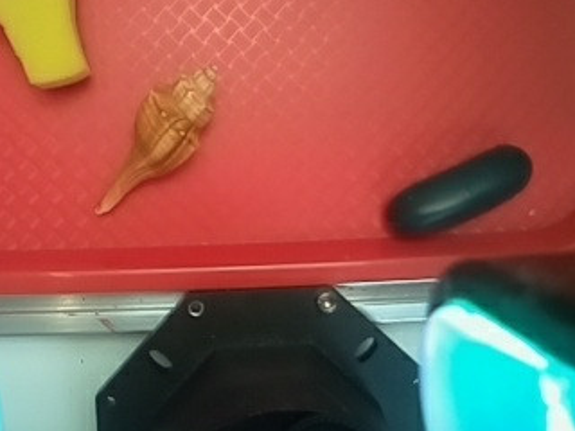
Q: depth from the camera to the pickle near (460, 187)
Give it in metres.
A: 0.285 metres
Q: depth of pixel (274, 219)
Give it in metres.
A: 0.298 metres
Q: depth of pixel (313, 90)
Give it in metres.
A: 0.297 metres
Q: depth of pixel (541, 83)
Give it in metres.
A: 0.313 metres
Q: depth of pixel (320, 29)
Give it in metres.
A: 0.295 metres
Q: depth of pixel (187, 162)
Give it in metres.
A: 0.287 metres
